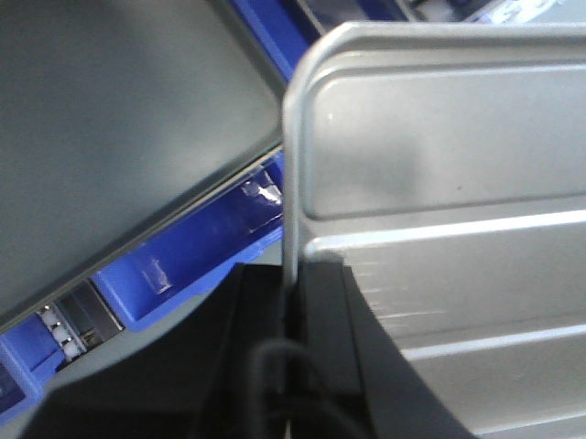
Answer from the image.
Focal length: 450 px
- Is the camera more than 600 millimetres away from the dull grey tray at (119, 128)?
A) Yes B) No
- B
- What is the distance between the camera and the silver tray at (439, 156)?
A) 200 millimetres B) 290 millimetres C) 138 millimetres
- C
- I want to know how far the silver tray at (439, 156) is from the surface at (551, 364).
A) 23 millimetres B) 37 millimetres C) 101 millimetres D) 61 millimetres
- C
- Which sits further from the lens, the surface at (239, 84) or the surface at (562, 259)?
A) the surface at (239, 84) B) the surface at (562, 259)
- A
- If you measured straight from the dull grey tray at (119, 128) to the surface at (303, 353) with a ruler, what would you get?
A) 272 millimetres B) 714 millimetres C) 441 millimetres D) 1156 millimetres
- A
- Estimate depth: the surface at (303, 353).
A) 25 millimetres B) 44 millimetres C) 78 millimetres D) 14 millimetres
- C
